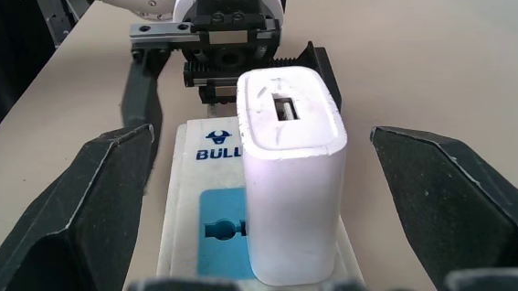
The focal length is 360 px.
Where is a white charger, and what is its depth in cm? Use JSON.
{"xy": [294, 139], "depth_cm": 9.3}
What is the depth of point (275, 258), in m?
0.104
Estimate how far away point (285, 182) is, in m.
0.092
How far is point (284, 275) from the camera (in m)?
0.107
